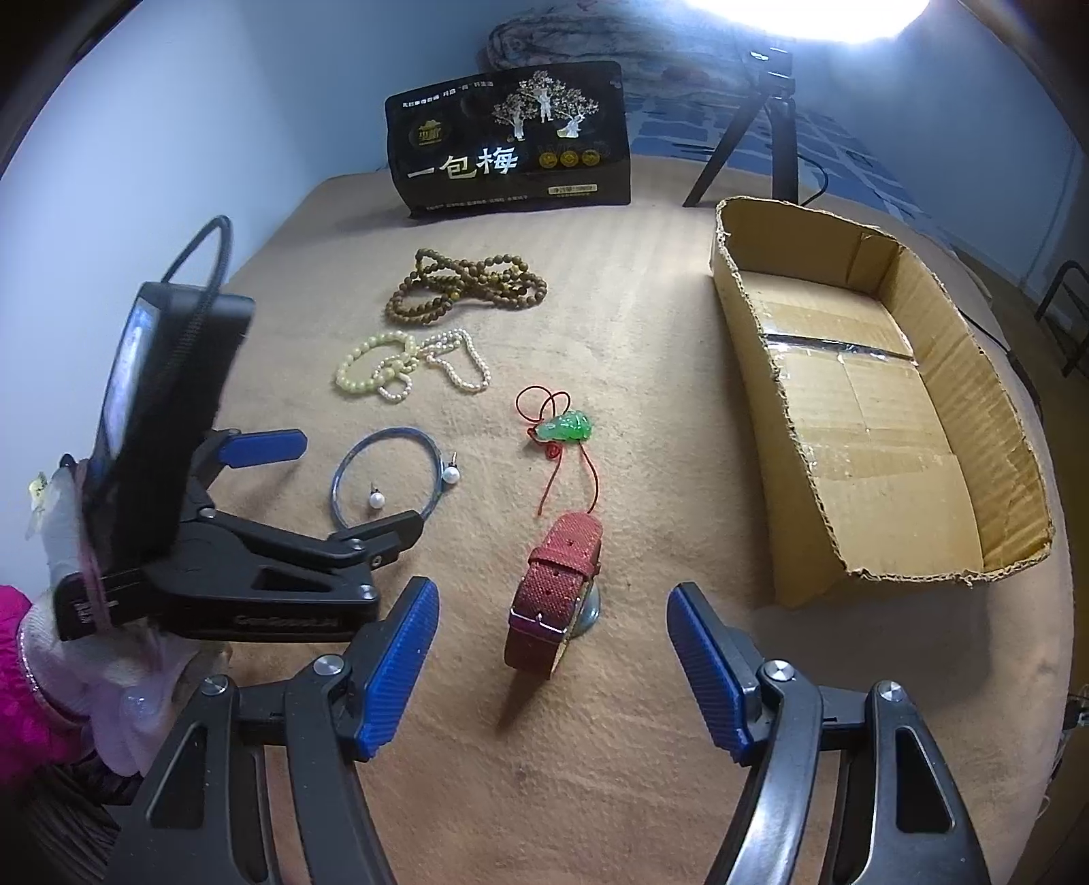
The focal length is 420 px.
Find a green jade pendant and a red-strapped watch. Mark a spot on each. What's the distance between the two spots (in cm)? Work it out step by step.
Green jade pendant: at (572, 425), depth ~ 21.5 cm
Red-strapped watch: at (550, 597), depth ~ 12.9 cm
Gap across the image ~ 6.5 cm
Depth gap = 21.5 - 12.9 = 8.6 cm
Distance = sqrt(gap across the image**2 + depth gap**2) = sqrt(6.5**2 + 8.6**2) = 10.8 cm
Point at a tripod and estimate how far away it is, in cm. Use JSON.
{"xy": [784, 180], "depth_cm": 24.5}
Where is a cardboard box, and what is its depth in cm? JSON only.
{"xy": [902, 471], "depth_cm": 17.5}
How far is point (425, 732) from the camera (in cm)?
15.5
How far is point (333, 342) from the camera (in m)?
0.29
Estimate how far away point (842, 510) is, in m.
0.17
